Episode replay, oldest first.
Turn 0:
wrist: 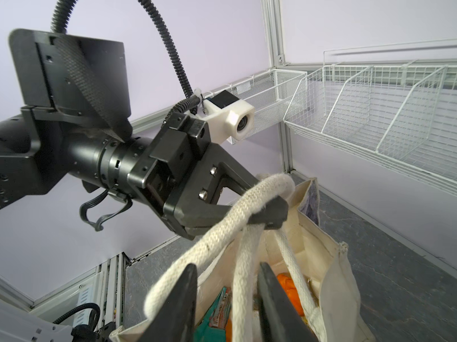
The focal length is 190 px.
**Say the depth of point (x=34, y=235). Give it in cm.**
~55.4 cm

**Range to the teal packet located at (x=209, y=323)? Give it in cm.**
~33.0 cm

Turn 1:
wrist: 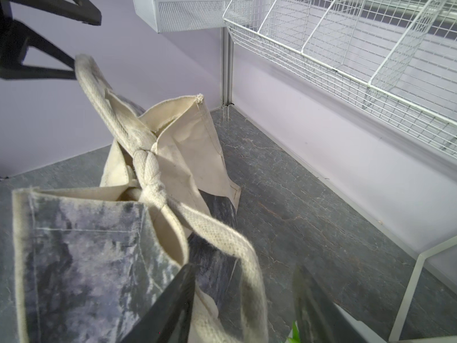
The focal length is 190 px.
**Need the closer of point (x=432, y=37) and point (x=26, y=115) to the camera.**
point (x=432, y=37)

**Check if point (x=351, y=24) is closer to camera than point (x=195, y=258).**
no

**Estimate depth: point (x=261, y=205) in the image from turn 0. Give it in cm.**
~13.5 cm

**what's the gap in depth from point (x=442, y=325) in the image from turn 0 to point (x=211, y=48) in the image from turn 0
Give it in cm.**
~17.7 cm

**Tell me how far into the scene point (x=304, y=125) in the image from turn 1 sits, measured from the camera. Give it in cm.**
~54.9 cm

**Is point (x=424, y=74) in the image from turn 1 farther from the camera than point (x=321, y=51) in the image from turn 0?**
no

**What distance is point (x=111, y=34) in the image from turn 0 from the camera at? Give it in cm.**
~44.1 cm

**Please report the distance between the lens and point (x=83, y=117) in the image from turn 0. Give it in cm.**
~14.6 cm

